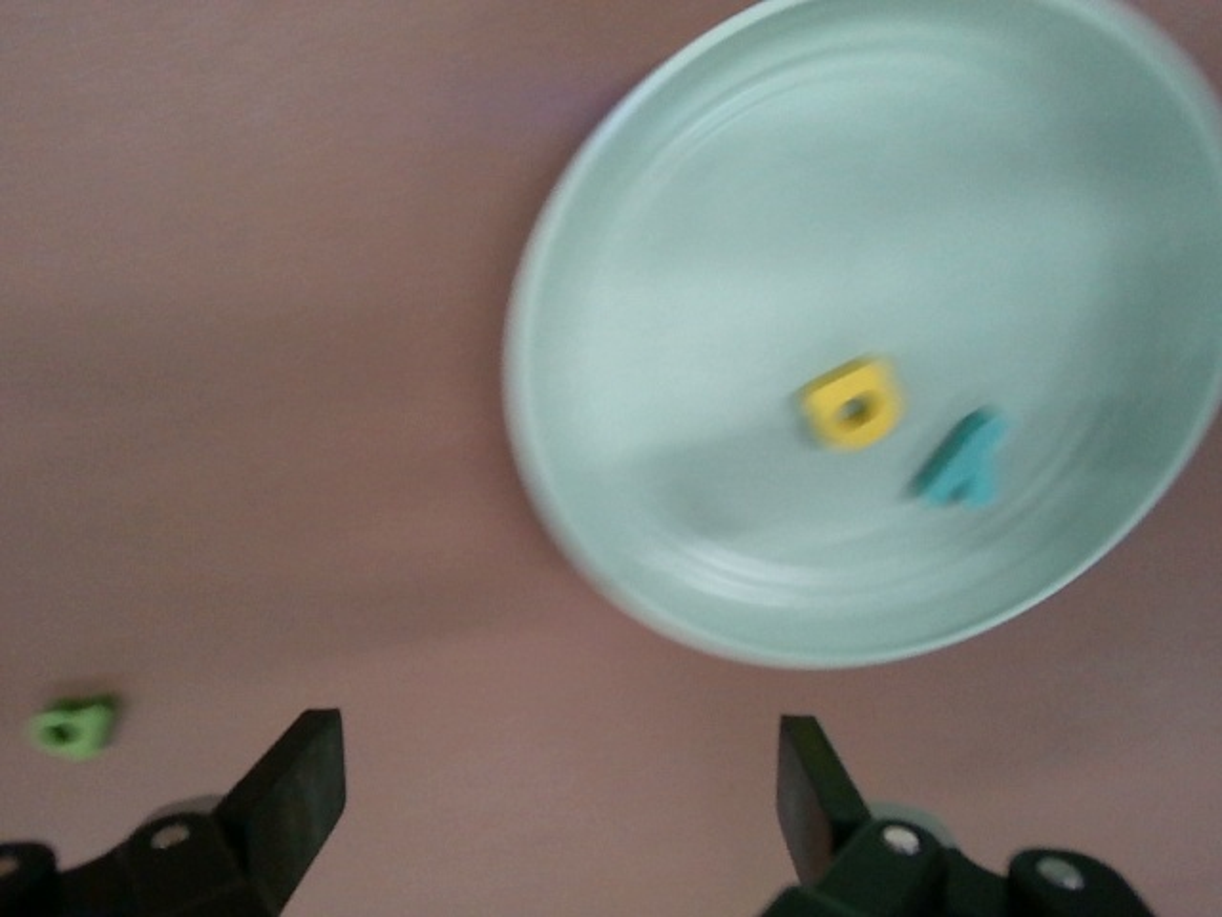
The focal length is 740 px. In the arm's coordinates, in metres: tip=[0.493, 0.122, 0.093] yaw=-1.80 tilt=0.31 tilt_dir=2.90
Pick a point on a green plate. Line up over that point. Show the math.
Green plate: at (631, 383)
Where the gripper would land: (579, 559)
Offset right in the image ≈ 0.016 m
Offset up in the image ≈ 0.051 m
Image right, in the arm's axes = (cos(yaw), sin(yaw)) = (cos(-1.80), sin(-1.80)) = (-0.227, -0.974)
Image up, in the arm's axes = (-sin(yaw), cos(yaw)) = (0.974, -0.227)
Move = offset right × image right + offset up × image up = 0.016 × (-0.227, -0.974) + 0.051 × (0.974, -0.227) = (0.046, -0.027) m
New position = tip + move = (0.493, 0.122) + (0.046, -0.027) = (0.539, 0.095) m
Length of the move = √(0.046² + (-0.027)²) = 0.053 m
Lined up to begin with (within 0.02 m)? 0.053 ≥ 0.02, so no
